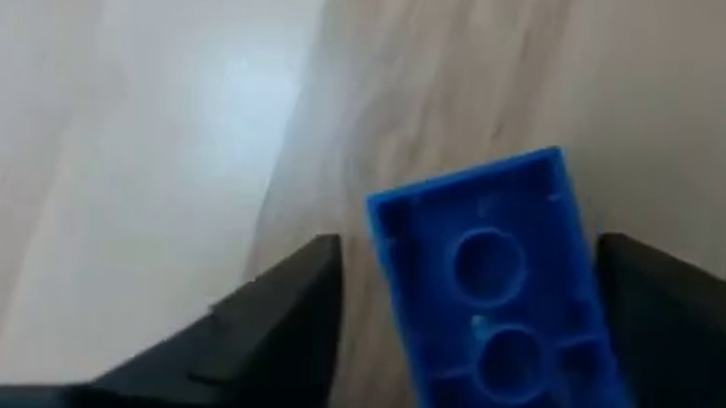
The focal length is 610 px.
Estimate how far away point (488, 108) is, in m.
0.121
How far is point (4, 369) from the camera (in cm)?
12.3
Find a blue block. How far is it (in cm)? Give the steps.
Location: (526, 407)
Edges: (413, 369), (603, 317)
Size in pixels = √((603 − 413)² + (369 − 317)²) = 197 px
Physical size ≈ 3.1 cm
Distance = focal length × physical size ÷ size in pixels = 610 × 3.1 ÷ 197 = 9.6 cm
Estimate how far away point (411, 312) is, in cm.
9.9
